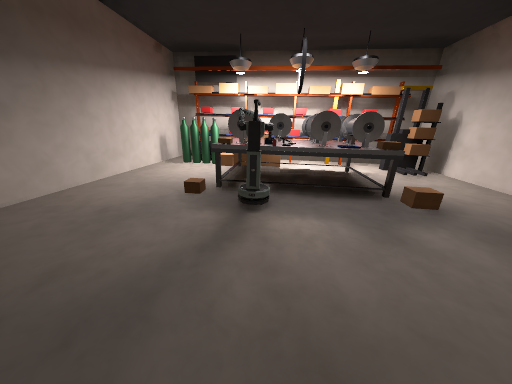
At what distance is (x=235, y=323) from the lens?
1206 millimetres

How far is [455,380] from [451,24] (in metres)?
6.95

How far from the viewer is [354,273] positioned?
1650mm

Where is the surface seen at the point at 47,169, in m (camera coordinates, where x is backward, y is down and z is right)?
(-3.211, -0.381, -3.529)

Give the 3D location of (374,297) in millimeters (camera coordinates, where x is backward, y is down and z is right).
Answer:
(-1419, 789, 886)

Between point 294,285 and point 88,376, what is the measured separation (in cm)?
128.0

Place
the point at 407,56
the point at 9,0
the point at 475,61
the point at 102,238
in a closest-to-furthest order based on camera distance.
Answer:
the point at 102,238 → the point at 9,0 → the point at 475,61 → the point at 407,56

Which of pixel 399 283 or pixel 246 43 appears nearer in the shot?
pixel 399 283

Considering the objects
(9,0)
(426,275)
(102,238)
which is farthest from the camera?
(9,0)

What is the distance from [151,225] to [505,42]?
308.36 inches

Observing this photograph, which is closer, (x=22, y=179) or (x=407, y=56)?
(x=22, y=179)

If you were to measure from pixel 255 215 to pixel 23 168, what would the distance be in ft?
11.91

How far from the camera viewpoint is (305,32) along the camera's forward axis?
498.1 cm

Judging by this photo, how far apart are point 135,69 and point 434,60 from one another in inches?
342.81

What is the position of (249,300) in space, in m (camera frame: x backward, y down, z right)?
(-1.368, 0.782, -0.047)

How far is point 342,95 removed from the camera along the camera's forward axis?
5.81m

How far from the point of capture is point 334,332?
1.17m

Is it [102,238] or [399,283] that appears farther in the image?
[102,238]

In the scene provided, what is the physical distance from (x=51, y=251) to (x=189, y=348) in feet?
5.88

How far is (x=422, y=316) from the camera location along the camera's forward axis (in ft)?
4.21

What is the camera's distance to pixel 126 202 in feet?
9.83

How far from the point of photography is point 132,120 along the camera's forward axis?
499.1cm

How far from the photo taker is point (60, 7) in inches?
128.01
